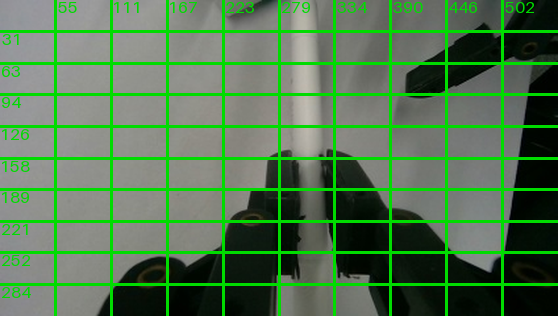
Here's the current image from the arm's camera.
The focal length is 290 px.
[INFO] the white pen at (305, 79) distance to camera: 108mm
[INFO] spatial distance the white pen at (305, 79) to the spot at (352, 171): 43mm
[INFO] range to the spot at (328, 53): 189mm
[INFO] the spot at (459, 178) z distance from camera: 170mm
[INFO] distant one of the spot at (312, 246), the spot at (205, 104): The spot at (205, 104)
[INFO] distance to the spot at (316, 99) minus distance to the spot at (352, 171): 22mm
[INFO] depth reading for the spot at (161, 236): 157mm
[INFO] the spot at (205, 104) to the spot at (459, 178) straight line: 160mm
